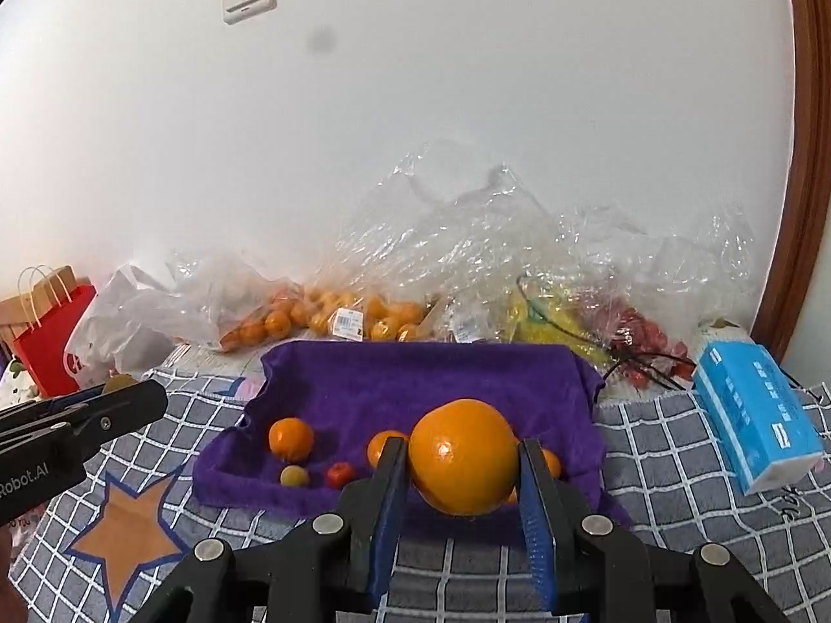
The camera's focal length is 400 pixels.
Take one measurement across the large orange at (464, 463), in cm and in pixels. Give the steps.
Real size ≈ 3.4 cm
Opposite edges: (454, 400), (474, 516)
Size in the image = √((474 - 454)² + (516 - 400)²) = 118 px
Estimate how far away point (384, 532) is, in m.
0.078
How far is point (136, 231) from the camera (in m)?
0.543
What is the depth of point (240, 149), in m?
0.468
